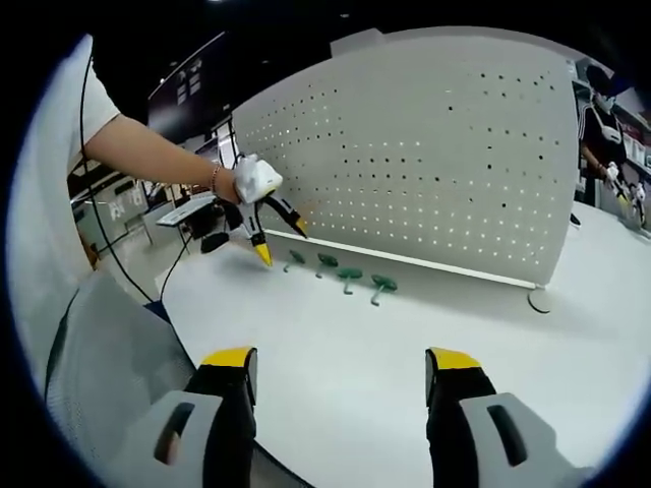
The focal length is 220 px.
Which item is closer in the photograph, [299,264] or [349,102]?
[349,102]

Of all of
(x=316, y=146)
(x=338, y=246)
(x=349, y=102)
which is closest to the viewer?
(x=349, y=102)

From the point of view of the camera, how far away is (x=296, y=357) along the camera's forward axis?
234 mm

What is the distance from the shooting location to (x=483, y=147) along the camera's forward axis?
0.212 meters

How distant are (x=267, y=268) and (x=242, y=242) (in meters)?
0.203

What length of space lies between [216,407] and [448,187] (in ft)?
1.086

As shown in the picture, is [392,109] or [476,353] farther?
[392,109]

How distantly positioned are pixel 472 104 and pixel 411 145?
11.4 cm

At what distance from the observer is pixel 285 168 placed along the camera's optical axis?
0.440 metres

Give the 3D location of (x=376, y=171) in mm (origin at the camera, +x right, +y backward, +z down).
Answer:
(63, -326, -126)

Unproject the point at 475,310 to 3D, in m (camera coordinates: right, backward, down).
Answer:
(0.190, -0.245, 0.084)

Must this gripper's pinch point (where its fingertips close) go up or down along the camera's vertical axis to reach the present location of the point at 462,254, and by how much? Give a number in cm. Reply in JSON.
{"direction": "up", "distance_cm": 4.8}

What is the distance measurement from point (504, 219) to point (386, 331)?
0.752 ft

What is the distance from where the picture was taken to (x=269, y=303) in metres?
0.329

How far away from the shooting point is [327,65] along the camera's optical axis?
0.265 m

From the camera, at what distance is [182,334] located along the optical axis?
0.274 metres

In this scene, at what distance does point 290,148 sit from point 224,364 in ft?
1.376

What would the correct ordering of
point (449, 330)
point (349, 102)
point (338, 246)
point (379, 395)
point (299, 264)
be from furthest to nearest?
point (338, 246)
point (299, 264)
point (349, 102)
point (449, 330)
point (379, 395)

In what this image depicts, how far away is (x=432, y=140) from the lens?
25.0 cm

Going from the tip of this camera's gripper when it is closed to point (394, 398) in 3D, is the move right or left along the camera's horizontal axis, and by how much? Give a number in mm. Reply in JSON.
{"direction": "right", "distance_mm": 44}

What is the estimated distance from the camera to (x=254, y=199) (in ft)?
1.154

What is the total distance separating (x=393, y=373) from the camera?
0.647ft

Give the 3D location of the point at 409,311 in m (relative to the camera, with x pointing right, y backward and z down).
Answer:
(0.097, -0.273, 0.084)

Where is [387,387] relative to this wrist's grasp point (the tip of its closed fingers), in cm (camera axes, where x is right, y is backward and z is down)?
(3.9, -5.6, 8.6)

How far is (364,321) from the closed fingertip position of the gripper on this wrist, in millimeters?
151

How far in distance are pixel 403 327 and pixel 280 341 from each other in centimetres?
16.0

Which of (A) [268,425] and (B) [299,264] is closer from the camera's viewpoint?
(A) [268,425]
